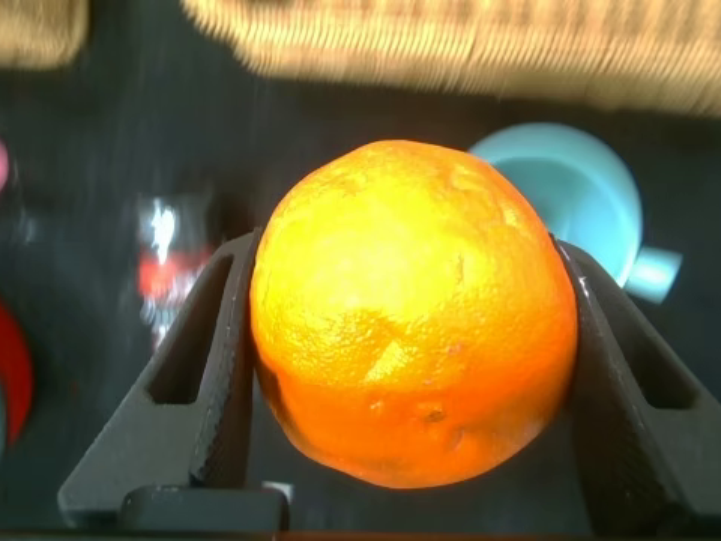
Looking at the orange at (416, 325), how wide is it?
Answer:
6.1 cm.
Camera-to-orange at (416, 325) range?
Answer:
7.7 cm.
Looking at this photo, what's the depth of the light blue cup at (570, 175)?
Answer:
19.4 cm.
